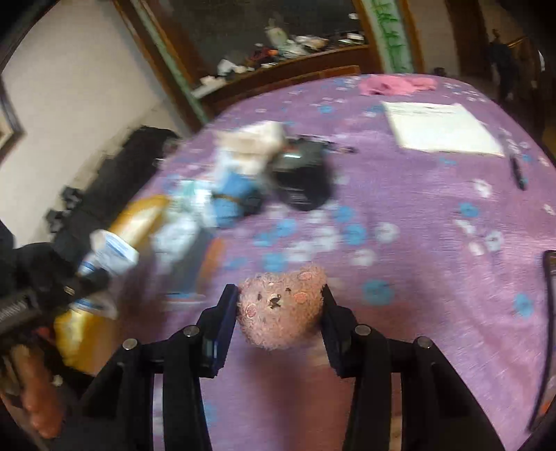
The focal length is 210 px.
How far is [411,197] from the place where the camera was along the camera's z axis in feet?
0.555

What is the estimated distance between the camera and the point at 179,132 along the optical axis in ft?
5.244

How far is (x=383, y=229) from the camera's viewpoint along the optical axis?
163 millimetres

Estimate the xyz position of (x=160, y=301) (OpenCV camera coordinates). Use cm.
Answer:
(-13.1, 7.6, 20.5)

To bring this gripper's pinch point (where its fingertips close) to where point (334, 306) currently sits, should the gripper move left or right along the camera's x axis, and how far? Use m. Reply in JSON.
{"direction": "right", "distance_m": 0.027}

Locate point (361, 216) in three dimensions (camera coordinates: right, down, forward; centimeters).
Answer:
(7.6, -1.5, 18.0)

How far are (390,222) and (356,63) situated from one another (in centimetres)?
110.8

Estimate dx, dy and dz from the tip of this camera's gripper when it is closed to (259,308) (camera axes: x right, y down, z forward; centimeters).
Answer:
(-1.0, 0.1, -2.7)

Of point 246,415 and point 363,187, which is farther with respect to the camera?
point 363,187

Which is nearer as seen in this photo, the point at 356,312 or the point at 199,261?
the point at 356,312

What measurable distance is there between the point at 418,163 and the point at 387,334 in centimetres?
18.6

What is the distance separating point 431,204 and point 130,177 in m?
1.429

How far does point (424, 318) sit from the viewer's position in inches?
4.21

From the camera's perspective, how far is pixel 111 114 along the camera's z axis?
1.046 m

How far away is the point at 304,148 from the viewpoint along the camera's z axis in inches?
7.52

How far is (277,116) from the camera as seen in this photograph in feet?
1.412

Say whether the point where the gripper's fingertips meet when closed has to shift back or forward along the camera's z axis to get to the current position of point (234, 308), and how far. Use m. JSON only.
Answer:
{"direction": "back", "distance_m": 0.023}

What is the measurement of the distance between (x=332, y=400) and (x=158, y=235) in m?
0.264

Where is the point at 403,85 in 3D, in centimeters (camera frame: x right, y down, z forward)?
(28.1, -32.7, 32.4)

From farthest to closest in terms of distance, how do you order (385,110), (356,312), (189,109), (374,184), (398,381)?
(189,109)
(385,110)
(374,184)
(356,312)
(398,381)

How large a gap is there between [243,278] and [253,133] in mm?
131

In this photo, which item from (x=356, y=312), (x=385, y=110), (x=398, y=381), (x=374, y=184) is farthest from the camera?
(x=385, y=110)

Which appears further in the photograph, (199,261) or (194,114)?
(194,114)

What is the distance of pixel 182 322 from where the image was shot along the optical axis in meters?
0.175

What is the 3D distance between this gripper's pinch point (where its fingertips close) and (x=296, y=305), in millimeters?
31

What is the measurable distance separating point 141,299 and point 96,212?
1115 mm

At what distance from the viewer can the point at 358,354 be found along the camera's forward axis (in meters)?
0.068
